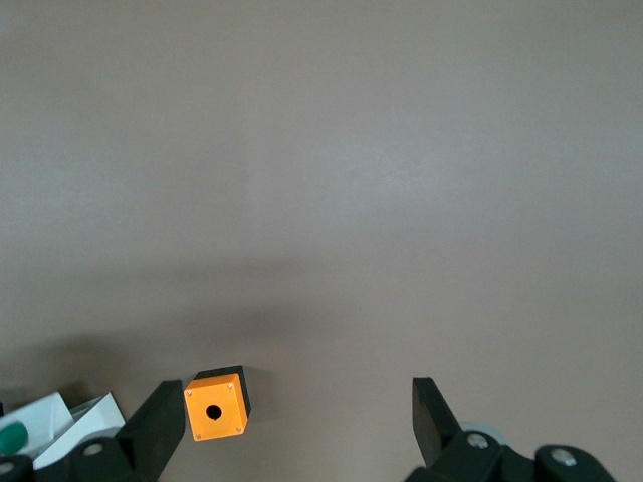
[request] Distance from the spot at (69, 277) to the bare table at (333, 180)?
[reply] 42.6 cm.
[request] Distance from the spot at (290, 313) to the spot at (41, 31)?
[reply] 54.1 cm.
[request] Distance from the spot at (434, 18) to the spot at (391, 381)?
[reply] 54.6 cm.
